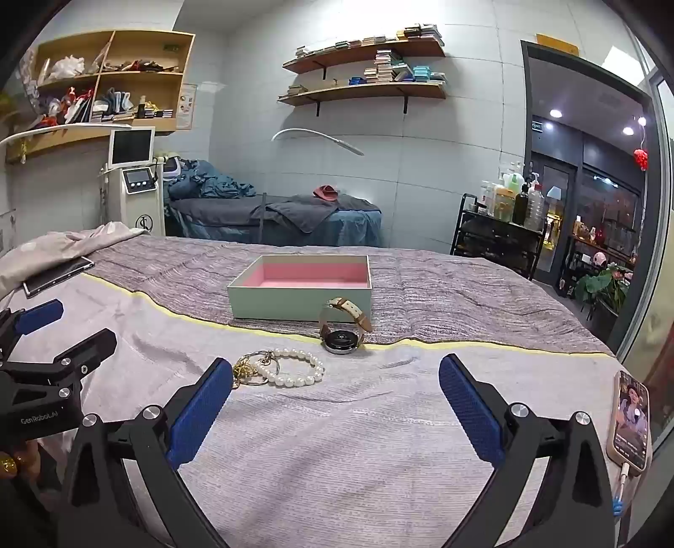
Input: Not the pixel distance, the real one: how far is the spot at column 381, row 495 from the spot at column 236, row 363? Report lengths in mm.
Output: approx 193 mm
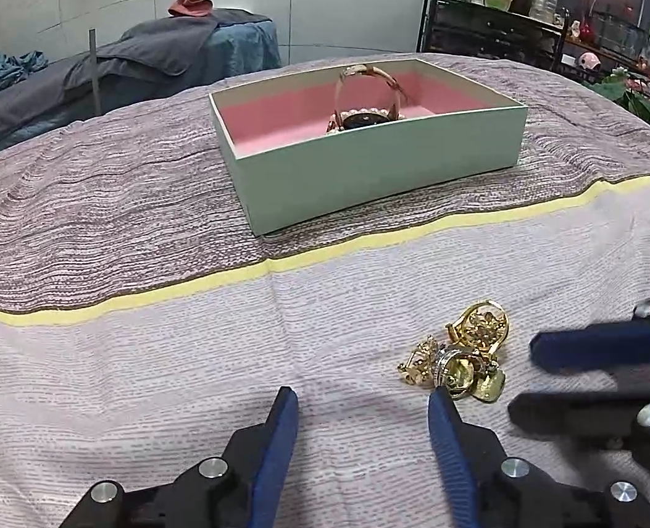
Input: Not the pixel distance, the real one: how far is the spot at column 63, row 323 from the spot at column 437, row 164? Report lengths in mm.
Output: approx 234 mm
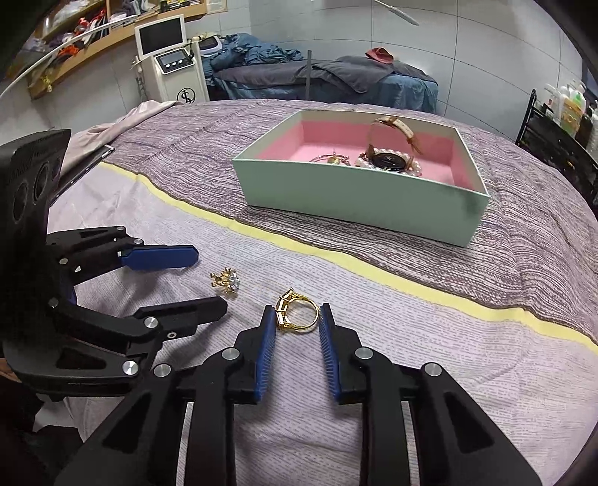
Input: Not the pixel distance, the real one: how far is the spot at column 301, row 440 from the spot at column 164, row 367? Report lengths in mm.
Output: approx 65 mm
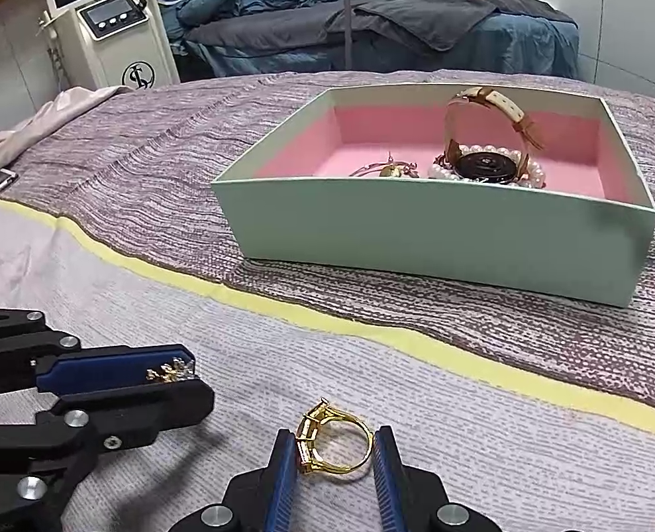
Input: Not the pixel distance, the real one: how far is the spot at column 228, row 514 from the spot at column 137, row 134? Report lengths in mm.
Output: approx 491 mm
